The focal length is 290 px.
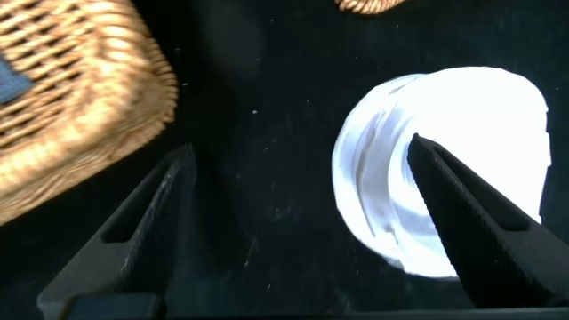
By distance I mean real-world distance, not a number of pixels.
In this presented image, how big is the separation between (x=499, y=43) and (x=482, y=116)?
0.222ft

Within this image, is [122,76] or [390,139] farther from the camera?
[390,139]

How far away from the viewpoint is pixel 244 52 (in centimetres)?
13.2

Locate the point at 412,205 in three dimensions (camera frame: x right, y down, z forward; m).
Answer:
(0.060, 0.021, 0.127)

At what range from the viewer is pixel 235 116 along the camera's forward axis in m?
0.134

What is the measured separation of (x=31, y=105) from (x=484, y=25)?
0.738 feet

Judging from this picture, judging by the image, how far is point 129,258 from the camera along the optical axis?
7.0cm

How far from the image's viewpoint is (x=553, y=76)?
0.167 m

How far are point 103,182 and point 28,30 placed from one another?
0.069m

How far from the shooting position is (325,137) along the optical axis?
0.143 m

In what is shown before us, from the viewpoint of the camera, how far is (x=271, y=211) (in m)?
0.140

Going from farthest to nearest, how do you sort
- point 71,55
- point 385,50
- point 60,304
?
point 385,50
point 71,55
point 60,304

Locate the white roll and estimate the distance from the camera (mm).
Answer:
(489, 120), 123 mm

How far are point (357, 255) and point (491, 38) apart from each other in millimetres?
140

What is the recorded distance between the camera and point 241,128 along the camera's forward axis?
135 mm

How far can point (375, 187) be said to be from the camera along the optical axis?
12.3cm

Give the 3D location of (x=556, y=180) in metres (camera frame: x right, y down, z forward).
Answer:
(0.169, 0.013, 0.173)

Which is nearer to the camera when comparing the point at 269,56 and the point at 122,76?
the point at 122,76
